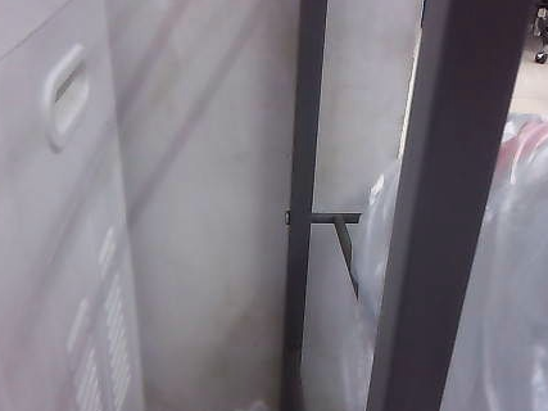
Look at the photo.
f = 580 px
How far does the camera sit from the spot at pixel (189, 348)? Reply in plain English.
The spot at pixel (189, 348) sits 64.1 centimeters from the camera.
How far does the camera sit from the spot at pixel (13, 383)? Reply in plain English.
The spot at pixel (13, 383) sits 26.3 centimeters from the camera.
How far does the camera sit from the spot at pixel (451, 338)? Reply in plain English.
The spot at pixel (451, 338) sits 17.0 centimeters from the camera.
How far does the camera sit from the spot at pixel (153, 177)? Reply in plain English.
The spot at pixel (153, 177) sits 53.3 centimeters from the camera.
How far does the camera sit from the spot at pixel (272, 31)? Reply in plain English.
The spot at pixel (272, 31) sits 46.5 centimeters from the camera.
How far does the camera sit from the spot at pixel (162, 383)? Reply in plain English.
The spot at pixel (162, 383) sits 66.7 centimeters from the camera.
